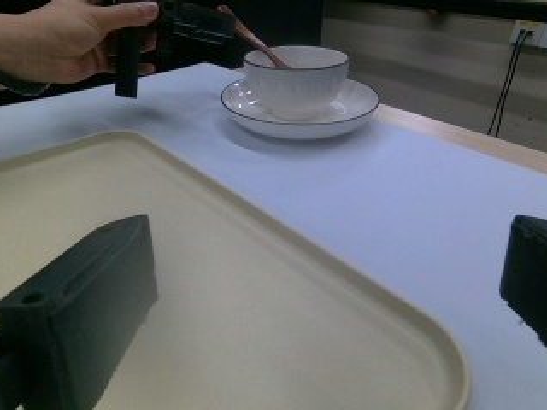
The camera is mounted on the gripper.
- further back: the spot at (26, 188) or the saucer at (352, 106): The saucer at (352, 106).
- further back: the spot at (291, 234) or the spot at (313, 316): The spot at (291, 234).
- further back: the spot at (431, 222) or the spot at (53, 115): The spot at (53, 115).
- further back: the spot at (233, 378) or the tray at (190, 257): The tray at (190, 257).
